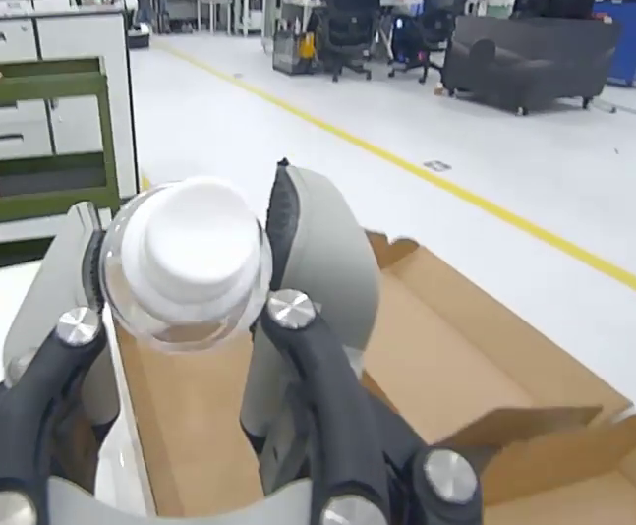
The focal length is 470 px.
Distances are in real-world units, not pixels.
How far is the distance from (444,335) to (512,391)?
0.292 feet

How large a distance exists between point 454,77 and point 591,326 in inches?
103.20

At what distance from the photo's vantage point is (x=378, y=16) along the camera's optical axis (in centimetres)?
420.9

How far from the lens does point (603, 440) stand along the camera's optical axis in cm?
44.9

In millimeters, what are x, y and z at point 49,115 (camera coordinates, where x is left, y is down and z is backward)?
(1109, -603, -1717)

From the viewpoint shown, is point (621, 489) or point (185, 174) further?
point (185, 174)

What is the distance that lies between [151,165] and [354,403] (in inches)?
100.93

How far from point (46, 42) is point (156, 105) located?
1.847 metres

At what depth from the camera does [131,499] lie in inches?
15.61

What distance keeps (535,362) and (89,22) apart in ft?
5.857

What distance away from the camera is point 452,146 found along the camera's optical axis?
291.4cm

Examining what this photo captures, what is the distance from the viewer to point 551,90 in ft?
11.173

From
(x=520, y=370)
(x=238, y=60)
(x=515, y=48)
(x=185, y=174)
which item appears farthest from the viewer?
(x=238, y=60)

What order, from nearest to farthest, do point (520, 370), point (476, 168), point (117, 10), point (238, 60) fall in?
1. point (520, 370)
2. point (117, 10)
3. point (476, 168)
4. point (238, 60)

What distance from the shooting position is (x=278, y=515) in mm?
66

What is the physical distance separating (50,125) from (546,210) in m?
2.182

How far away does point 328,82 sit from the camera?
13.638 feet

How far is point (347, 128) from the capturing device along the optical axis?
3.101 meters

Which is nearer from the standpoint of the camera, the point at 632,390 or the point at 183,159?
the point at 632,390

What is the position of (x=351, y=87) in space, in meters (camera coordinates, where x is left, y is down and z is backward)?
(-0.272, -1.467, -3.995)

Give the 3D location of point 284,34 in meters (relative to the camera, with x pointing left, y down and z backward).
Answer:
(0.309, -2.179, -4.356)

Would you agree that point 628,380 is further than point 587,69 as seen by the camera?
No

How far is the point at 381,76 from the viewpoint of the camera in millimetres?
4523
